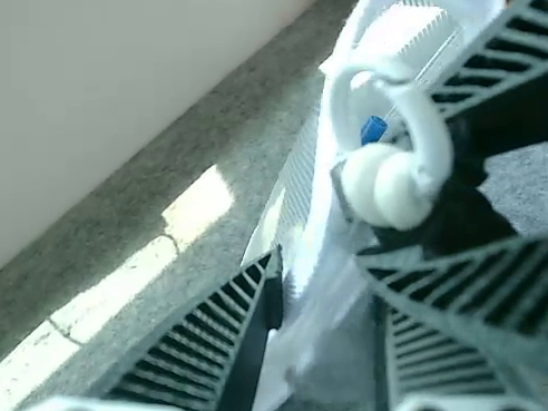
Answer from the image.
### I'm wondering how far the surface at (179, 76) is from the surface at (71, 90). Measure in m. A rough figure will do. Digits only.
0.11

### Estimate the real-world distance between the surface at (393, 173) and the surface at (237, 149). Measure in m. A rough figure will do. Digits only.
0.36

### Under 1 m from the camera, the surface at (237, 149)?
Yes

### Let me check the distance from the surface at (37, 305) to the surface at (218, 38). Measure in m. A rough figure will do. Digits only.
0.30

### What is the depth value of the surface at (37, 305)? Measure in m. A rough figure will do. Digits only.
0.39

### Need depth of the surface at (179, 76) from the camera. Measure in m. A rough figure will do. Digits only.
0.50

